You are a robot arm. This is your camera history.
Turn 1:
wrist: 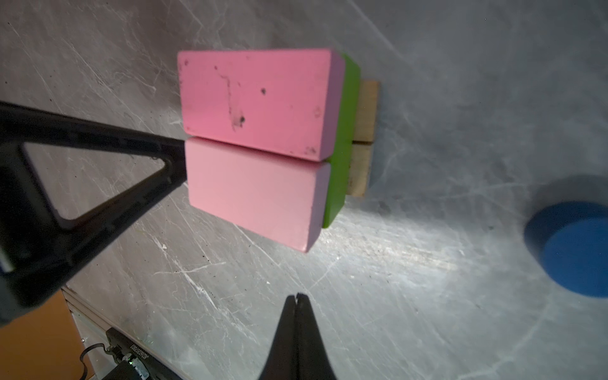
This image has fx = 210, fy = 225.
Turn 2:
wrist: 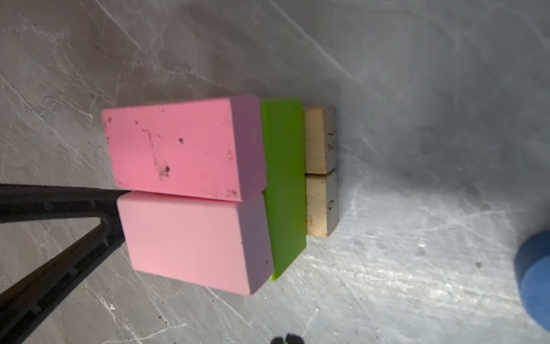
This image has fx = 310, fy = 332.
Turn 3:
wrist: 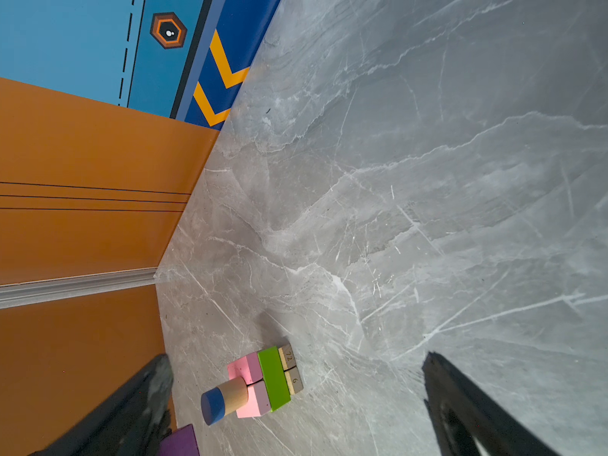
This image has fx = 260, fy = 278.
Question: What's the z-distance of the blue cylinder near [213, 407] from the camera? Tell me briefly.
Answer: 276 millimetres or so.

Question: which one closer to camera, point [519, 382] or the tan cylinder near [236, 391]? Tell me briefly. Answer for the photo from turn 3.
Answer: point [519, 382]

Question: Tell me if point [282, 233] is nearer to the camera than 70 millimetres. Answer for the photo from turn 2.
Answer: no

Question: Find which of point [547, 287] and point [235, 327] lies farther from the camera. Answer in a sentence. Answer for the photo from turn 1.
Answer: It would be point [235, 327].

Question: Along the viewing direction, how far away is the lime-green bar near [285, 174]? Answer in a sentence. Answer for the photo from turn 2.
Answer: It's about 115 millimetres away.

